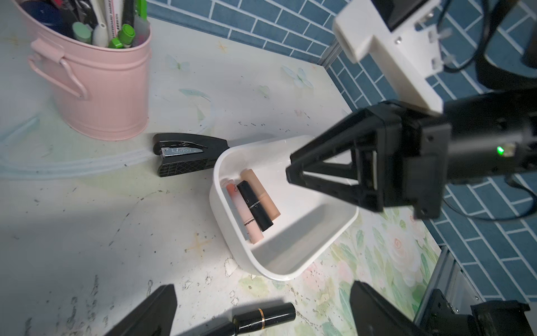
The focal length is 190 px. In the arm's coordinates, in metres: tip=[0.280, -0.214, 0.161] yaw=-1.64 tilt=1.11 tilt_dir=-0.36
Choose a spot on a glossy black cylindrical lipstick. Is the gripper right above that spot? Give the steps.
Glossy black cylindrical lipstick: pixel (262, 315)
Spot straight below the gripper: (192, 298)
Gap right in the image ≈ 0.080 m
Gap up in the image ≈ -0.016 m
Image right, in the arm's axes = (cos(yaw), sin(yaw)) = (cos(-1.64), sin(-1.64)) = (-0.069, -0.998)
Image up, in the arm's axes = (-sin(yaw), cos(yaw)) = (0.998, -0.069)
Move = gap right × image right + gap up × image up = 0.080 × (-0.069, -0.998) + (-0.016) × (0.998, -0.069) = (-0.021, -0.079) m
Goal = tip + move = (0.280, -0.214) + (-0.021, -0.079) = (0.259, -0.293) m
Distance to move = √((-0.021)² + (-0.079)²) = 0.082 m
Lined up (within 0.02 m)? 0.082 ≥ 0.02, so no
